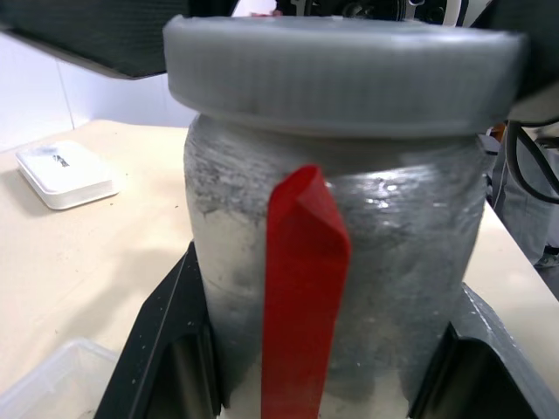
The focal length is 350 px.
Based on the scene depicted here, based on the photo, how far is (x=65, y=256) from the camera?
1.066 feet

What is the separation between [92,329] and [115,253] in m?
0.093

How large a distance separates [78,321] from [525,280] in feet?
1.304

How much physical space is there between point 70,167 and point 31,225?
9.6 centimetres

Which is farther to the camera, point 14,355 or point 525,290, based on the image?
point 525,290

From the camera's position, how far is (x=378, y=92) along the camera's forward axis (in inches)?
1.96

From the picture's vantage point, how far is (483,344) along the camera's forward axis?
59mm

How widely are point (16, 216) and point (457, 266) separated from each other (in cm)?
46.5

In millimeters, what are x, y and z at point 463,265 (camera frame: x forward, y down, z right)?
(58, 9, 31)

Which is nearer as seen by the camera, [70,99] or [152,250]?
[152,250]

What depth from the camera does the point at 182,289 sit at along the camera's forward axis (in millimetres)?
67

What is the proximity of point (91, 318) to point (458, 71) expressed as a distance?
11.42 inches

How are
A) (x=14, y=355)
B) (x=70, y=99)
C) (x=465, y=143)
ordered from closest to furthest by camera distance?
(x=465, y=143), (x=14, y=355), (x=70, y=99)

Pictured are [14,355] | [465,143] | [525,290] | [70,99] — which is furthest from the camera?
[70,99]

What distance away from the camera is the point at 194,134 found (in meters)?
0.061

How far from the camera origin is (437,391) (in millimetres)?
64

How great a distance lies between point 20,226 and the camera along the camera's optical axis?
1.210 ft

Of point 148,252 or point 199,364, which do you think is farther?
point 148,252

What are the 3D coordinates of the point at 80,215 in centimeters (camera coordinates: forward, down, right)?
(39.0, 0.5, -22.6)

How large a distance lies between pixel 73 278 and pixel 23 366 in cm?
8.7

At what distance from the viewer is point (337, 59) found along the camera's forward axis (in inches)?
1.88

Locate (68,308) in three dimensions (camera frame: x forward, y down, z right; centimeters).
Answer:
(27.0, 7.7, -16.6)

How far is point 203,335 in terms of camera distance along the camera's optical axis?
0.198 ft
